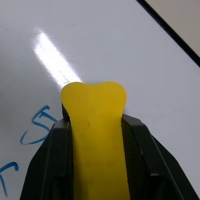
In camera coordinates, the eraser at (95,135) has a depth of 90 mm.
In camera coordinates, the surface at (174,30) has a depth of 142 mm.
Measured from the camera, the surface at (76,111) is 94 mm away.
